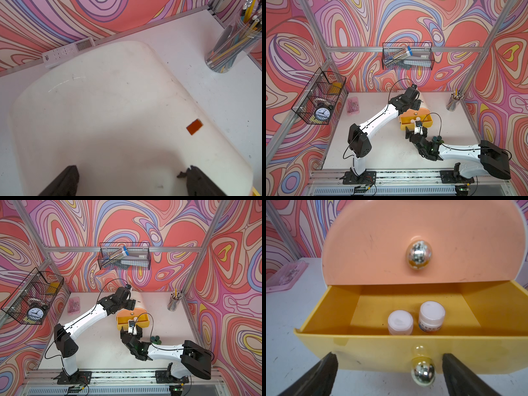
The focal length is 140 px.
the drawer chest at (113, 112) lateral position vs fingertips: 0.015 meters to the left
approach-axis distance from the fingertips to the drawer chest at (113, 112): 0.041 meters
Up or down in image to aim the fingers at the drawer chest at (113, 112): up
